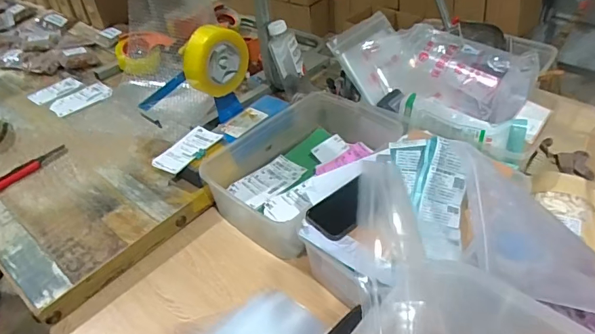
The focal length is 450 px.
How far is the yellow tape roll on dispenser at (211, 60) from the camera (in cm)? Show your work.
Edge pixels: (215, 24), (215, 97)
Physical span ≈ 13.9 cm
Span in the image = 97 - 24 = 73 px
Distance = focal length * physical span / span in the image = 450 * 13.9 / 73 = 85.7 cm
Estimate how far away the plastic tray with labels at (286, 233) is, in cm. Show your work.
Edge pixels: (368, 105), (253, 241)
Physical span ≈ 36.2 cm
Span in the image = sqrt((368 - 253)^2 + (241 - 105)^2) = 178 px
Distance = focal length * physical span / span in the image = 450 * 36.2 / 178 = 91.5 cm
